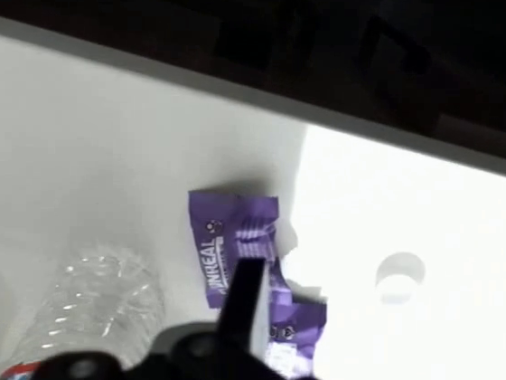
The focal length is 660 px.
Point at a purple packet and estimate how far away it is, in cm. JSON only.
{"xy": [232, 219], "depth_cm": 34.2}
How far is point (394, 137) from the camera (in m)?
0.361
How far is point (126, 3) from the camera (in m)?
0.422
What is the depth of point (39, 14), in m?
0.384
